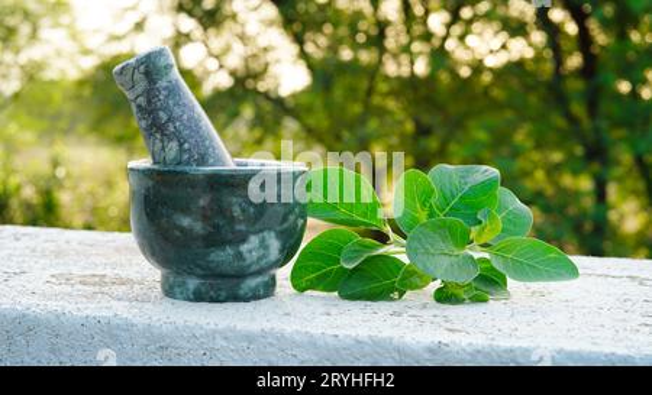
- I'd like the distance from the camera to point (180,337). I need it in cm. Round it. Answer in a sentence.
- As far as I can tell, point (180,337) is 69 cm from the camera.
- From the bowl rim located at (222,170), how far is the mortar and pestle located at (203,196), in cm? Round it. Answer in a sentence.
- The estimated distance from the mortar and pestle located at (203,196) to the bowl rim located at (222,170) is 2 cm.
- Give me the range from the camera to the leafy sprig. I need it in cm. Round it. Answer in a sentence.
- The camera sees the leafy sprig at a depth of 74 cm.
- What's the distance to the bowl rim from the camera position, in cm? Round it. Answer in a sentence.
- The camera sees the bowl rim at a depth of 72 cm.
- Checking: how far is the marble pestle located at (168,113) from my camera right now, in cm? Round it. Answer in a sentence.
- The z-distance from the camera to the marble pestle located at (168,113) is 76 cm.
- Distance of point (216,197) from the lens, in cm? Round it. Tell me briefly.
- The camera sees point (216,197) at a depth of 72 cm.
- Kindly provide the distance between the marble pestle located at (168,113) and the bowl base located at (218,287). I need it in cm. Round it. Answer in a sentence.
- Measured in 3D, the distance from the marble pestle located at (168,113) to the bowl base located at (218,287) is 11 cm.
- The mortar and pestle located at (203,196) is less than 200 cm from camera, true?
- yes
